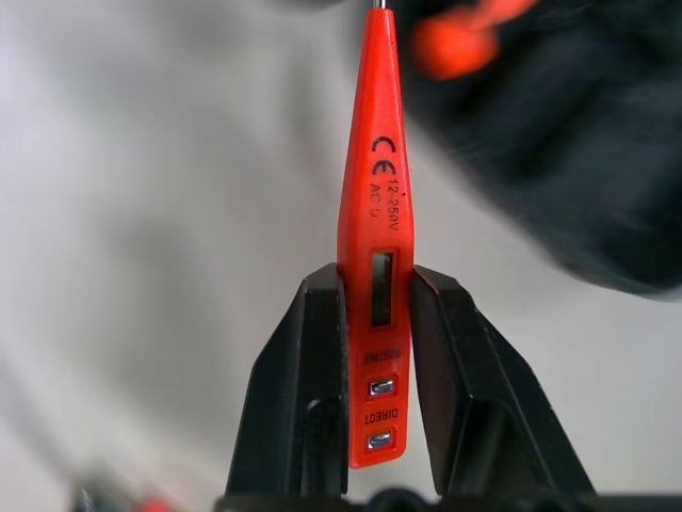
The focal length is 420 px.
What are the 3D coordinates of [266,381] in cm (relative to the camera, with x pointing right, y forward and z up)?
(-1.2, 6.5, -1.9)

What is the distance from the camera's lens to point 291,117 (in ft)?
0.452

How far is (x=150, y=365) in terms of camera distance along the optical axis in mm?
137

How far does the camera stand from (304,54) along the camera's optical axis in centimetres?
13.7

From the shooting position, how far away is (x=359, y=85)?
0.087 meters

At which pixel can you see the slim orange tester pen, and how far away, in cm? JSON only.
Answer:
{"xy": [373, 192], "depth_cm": 8.6}

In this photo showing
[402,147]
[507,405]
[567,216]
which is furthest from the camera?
[567,216]

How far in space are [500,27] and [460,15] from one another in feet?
0.042

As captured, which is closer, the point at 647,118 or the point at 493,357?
the point at 493,357

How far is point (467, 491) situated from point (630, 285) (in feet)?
0.331

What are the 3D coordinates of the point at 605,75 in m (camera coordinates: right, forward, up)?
(0.083, 0.132, 0.058)

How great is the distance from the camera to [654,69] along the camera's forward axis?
135mm

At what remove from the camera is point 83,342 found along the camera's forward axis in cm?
13.4

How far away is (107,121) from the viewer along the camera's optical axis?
0.131 metres

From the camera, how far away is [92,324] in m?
0.134

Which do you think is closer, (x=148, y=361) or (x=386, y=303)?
(x=386, y=303)

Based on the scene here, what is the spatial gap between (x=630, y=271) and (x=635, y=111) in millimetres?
51

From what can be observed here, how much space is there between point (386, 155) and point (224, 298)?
0.079 m
